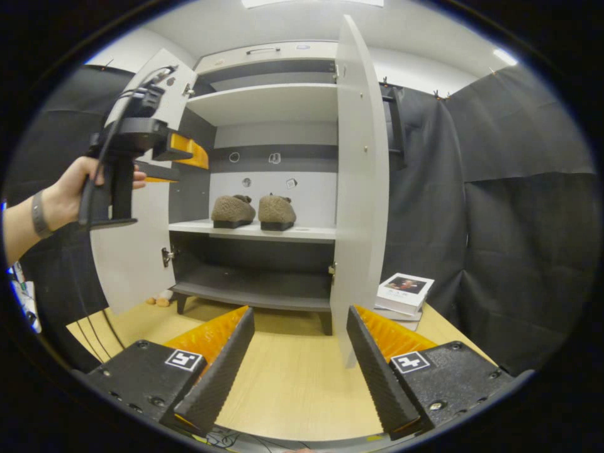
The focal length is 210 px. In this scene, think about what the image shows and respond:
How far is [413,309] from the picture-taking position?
0.478 meters

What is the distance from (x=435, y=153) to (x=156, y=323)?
147.8 cm

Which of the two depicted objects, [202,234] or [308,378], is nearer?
[308,378]

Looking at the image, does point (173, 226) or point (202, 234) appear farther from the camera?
point (202, 234)

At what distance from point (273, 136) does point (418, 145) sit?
77.1 centimetres

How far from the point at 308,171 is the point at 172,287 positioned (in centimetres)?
62.7

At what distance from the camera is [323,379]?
0.293m

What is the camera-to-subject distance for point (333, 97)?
1.556 ft

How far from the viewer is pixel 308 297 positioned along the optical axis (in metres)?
0.488

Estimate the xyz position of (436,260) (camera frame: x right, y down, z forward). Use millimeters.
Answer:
(759, 214, 938)

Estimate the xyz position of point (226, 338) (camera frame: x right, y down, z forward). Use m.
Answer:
(-0.045, 0.075, 0.097)

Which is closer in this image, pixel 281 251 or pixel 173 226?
pixel 173 226

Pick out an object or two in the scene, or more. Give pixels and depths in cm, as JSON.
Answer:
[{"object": "cabinet shelf", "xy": [301, 233], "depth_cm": 44.3}]

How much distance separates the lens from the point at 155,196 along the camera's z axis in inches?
16.31

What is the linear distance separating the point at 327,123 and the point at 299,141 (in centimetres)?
14.1

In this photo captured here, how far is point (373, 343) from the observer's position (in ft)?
0.289

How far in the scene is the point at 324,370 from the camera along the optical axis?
32.2cm

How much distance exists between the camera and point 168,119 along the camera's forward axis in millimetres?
389
